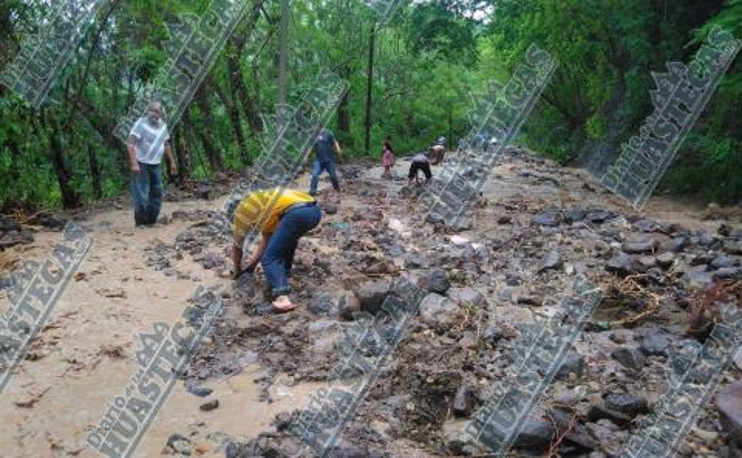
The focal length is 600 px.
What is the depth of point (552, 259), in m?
6.027
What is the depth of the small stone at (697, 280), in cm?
537.9
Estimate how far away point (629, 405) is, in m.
3.408
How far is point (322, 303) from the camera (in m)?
5.082
